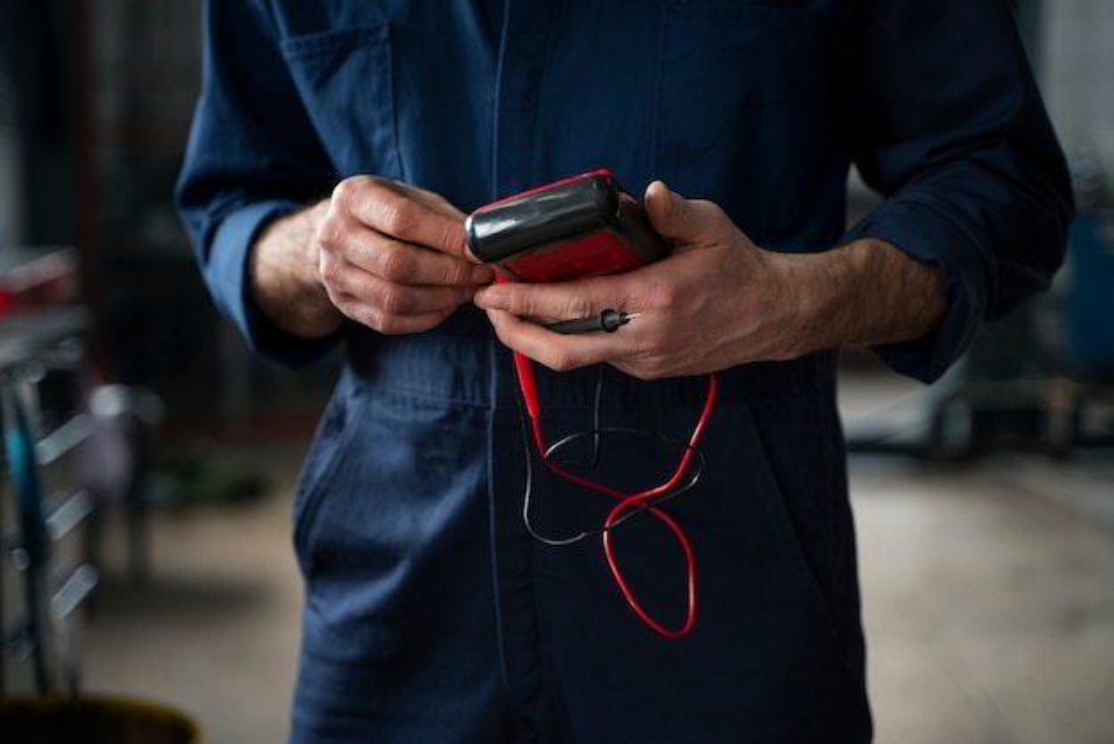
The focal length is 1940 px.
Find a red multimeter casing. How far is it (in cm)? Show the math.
Location: (565, 232)
Endpoints: (467, 235), (664, 239)
Apparent size = sqrt((664 - 467)^2 + (239 - 235)^2) = 197 px
Physical size: about 11.5 cm
Distance from the camera = focal length * physical size / apparent size = 1940 * 11.5 / 197 = 113.2 cm
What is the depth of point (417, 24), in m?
1.374
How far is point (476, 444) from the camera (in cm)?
136.1
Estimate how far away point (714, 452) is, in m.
1.336
